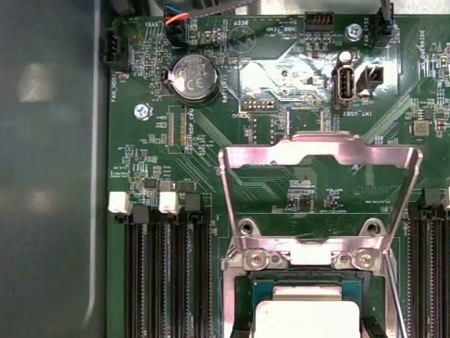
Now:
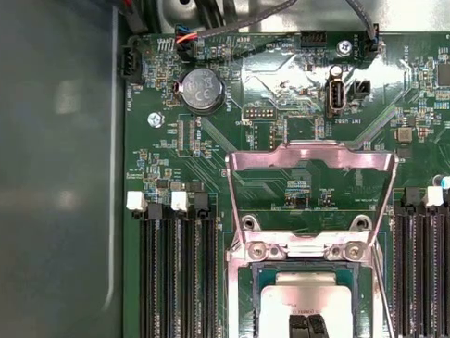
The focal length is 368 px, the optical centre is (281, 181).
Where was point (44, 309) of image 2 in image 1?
[6, 331]
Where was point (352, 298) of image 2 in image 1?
[360, 314]
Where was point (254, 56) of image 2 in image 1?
[252, 42]
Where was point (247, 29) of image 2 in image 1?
[245, 9]
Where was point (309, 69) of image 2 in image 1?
[314, 56]
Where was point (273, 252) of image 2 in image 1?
[274, 260]
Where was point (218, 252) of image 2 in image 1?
[213, 260]
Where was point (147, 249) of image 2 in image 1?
[133, 256]
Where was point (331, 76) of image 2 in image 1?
[340, 62]
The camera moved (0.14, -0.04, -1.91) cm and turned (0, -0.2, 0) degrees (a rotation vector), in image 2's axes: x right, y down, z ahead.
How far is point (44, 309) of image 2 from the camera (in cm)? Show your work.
Match in image 1: (6, 331)
Lens distortion: too large to triangulate
Estimated depth ≈ 12.9 cm
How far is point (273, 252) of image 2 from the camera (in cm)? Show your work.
Match in image 1: (274, 260)
Lens distortion: small
Corrected for the turn = (274, 260) rotated by (0, 0.2, 0) degrees = (275, 260)
Parallax in y = 260 - 252 = 8 px, too small to triangulate
Estimated depth ≈ 17.7 cm
